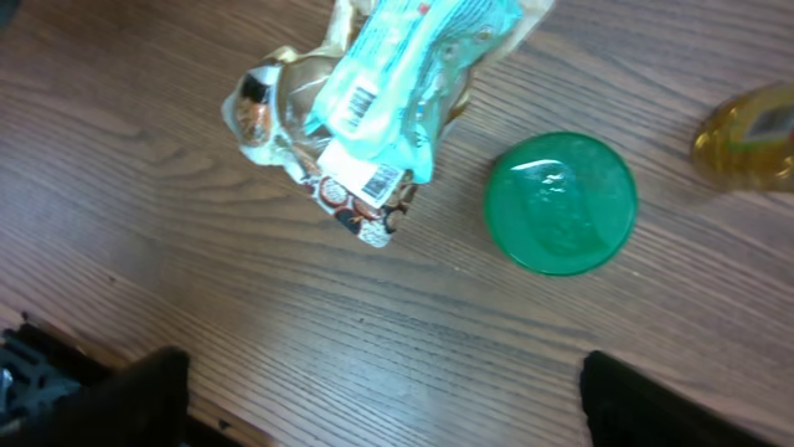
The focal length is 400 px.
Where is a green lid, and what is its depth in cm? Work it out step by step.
Pixel: (561, 193)
Edge pixels: (485, 204), (635, 204)
Span in pixels = 635 - 485 = 150 px
Actual span ≈ 6.3 cm
Depth = focal length · actual span / span in pixels = 400 · 6.3 / 150 = 16.8 cm
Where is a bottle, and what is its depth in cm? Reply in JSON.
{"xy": [742, 148], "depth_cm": 19.5}
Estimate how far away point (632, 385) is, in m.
0.073
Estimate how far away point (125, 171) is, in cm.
32.4
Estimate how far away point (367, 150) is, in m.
0.223
